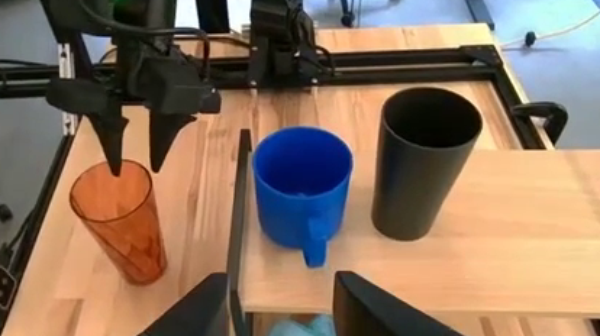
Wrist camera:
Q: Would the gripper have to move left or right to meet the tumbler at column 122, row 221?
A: Left
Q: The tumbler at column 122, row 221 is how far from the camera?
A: 49.7 cm
